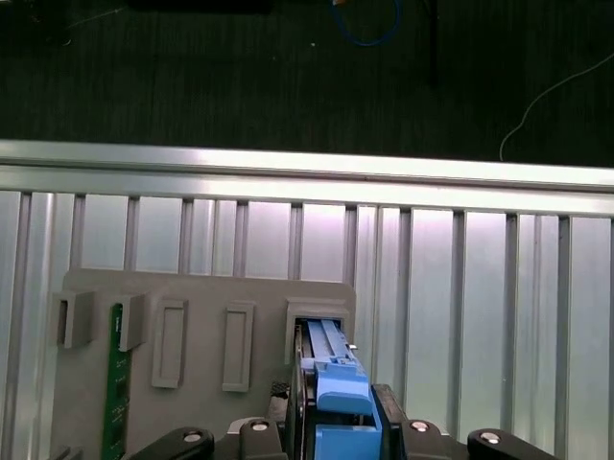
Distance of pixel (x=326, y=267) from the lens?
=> 10.8 inches
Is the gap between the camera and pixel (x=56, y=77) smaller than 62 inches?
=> yes
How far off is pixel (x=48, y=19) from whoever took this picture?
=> 43.0 inches
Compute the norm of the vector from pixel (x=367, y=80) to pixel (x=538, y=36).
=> 21.0 inches
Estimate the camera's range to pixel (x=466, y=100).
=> 43.6 inches
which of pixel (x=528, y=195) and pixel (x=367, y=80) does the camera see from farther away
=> pixel (x=367, y=80)
